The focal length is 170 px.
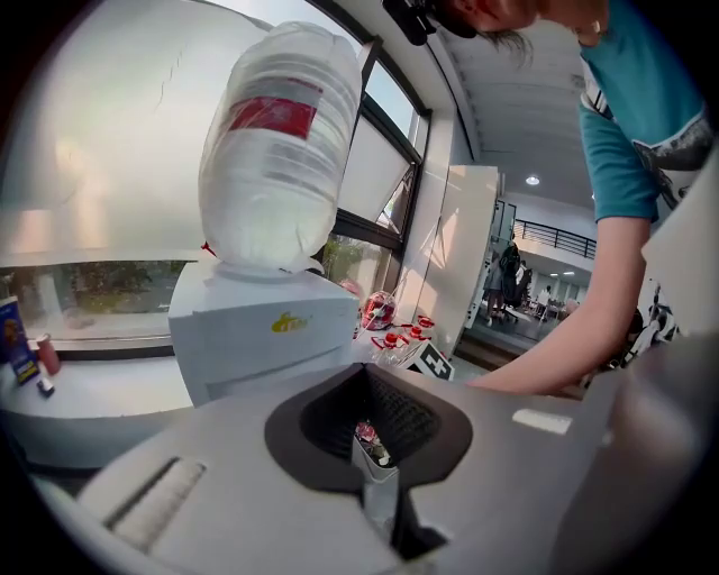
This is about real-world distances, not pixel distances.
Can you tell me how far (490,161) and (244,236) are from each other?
3.13 meters

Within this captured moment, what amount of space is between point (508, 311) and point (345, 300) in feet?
13.29

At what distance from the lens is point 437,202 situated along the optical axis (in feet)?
4.21

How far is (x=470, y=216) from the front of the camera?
1.12 metres

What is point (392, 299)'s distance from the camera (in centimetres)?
124.2

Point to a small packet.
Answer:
[371, 436]

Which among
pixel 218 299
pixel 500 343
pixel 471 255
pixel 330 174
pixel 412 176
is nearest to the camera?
pixel 218 299

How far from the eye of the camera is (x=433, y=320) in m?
1.33

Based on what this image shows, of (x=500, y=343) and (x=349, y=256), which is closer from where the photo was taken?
(x=349, y=256)

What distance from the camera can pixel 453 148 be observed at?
1.19m

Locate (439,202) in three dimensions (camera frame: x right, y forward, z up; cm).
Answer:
(65.8, 127.0, 68.8)

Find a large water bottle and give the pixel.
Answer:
(281,146)

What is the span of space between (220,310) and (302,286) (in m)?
0.14

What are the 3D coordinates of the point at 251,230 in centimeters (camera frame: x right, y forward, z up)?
(-14.2, 19.1, 6.9)

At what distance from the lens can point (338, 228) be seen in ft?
3.00

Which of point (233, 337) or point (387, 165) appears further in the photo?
point (387, 165)

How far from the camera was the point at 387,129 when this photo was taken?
36.75 inches

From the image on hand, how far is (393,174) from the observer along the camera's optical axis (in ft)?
4.10

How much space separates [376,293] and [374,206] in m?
0.68
